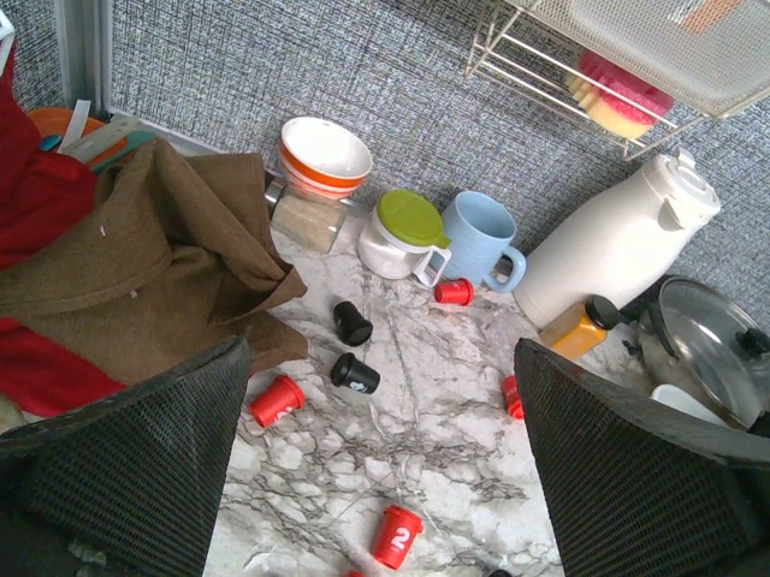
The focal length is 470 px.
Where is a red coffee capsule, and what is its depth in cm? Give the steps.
Position in the image: (284, 396)
Edge pixels: (257, 423), (296, 384)
Size in the image = √((296 − 257)² + (423 − 384)²) = 55 px
Actual size ≈ 4.6 cm
Distance = focal length × actual size / size in the image = 470 × 4.6 / 55 = 39.3 cm
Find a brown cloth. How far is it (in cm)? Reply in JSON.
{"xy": [172, 267], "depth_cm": 39.0}
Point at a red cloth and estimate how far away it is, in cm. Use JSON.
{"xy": [46, 186], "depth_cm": 44.0}
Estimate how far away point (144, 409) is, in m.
0.089
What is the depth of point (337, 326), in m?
0.505
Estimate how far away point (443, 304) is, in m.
0.605
